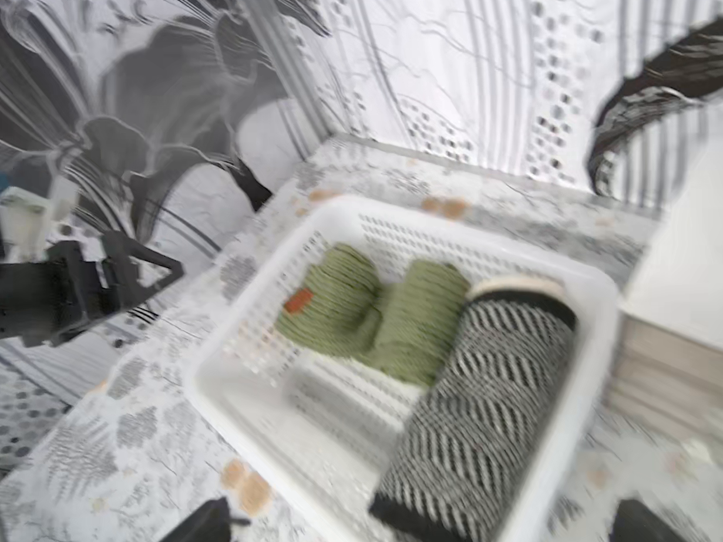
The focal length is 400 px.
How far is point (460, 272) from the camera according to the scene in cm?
40.2

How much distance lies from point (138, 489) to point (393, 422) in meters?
0.33

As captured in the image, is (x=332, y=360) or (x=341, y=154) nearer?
(x=332, y=360)

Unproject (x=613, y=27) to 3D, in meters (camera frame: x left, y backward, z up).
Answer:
(-0.240, -0.354, 0.214)

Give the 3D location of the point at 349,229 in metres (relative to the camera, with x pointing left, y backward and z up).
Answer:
(0.010, -0.503, 0.046)

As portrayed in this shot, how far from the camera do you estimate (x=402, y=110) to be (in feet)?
2.14

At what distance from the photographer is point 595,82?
1.307 feet

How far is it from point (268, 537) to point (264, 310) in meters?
0.22

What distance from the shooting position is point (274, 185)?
82.2 centimetres

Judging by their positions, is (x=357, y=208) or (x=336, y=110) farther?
(x=336, y=110)

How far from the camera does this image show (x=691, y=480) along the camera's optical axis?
0.875ft

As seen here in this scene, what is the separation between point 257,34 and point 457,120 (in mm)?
375

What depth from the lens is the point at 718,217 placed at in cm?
23.4

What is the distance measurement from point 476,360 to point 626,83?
1.020 ft

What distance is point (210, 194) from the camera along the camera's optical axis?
75.0 cm

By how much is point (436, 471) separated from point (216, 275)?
1.729 feet

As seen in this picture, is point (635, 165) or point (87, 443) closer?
point (635, 165)

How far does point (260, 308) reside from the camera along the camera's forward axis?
1.520 ft

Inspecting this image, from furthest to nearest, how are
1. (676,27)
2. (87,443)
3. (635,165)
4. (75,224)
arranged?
(75,224) → (87,443) → (635,165) → (676,27)

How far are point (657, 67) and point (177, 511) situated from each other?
2.162 ft

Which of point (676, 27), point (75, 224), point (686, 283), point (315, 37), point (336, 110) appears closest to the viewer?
point (686, 283)

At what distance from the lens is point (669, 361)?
22.9 centimetres

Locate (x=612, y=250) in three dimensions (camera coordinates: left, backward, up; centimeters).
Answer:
(-28.5, -40.9, 2.2)
